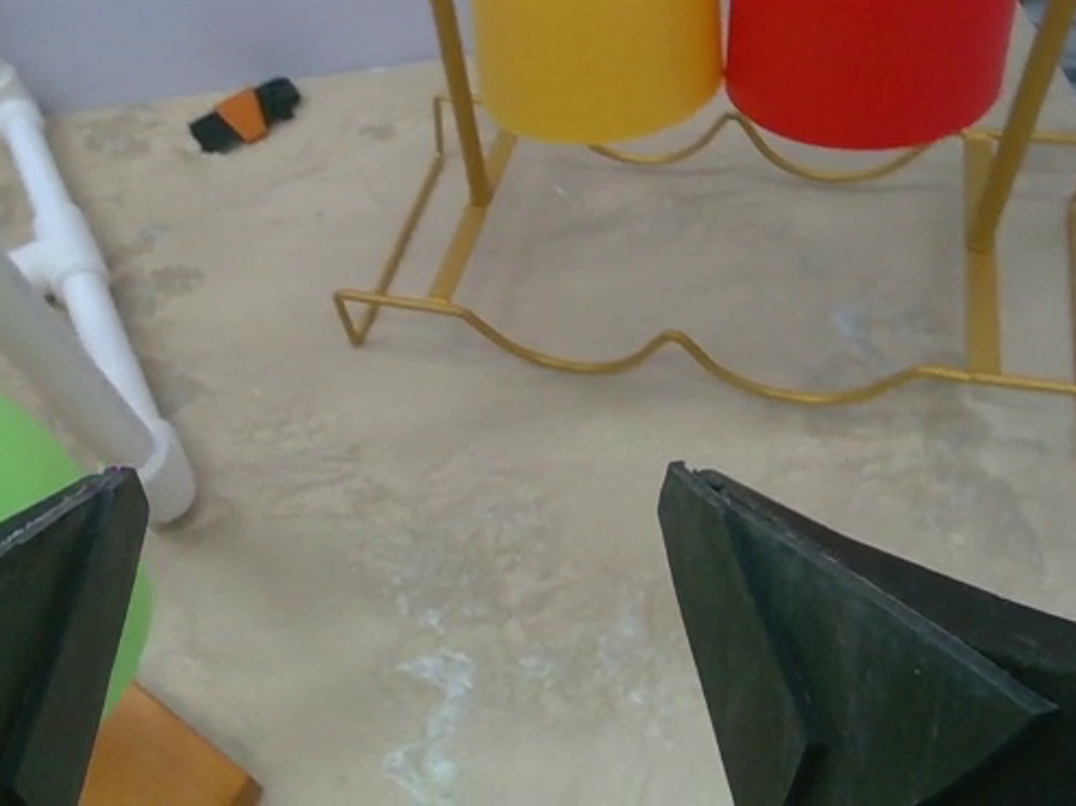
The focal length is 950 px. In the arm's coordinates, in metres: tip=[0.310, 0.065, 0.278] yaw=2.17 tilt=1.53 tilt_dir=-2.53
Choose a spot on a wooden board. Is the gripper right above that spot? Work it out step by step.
Wooden board: pixel (157, 763)
Going straight down, the gripper lands: below the picture
Gap right in the picture: about -0.161 m
Gap up in the picture: about 0.028 m
Picture right, in the arm's axes = (cos(yaw), sin(yaw)) = (cos(2.17), sin(2.17)) = (-0.564, 0.826)
Picture up, in the arm's axes = (-sin(yaw), cos(yaw)) = (-0.826, -0.564)
Move = gap right * picture right + gap up * picture up = -0.161 * (-0.564, 0.826) + 0.028 * (-0.826, -0.564) = (0.068, -0.149) m
Target = tip + move = (0.310, 0.065) + (0.068, -0.149) = (0.378, -0.084) m
Distance to move = sqrt(0.068^2 + (-0.149)^2) = 0.164 m
Lined up (within 0.02 m)? 0.164 >= 0.02, so no
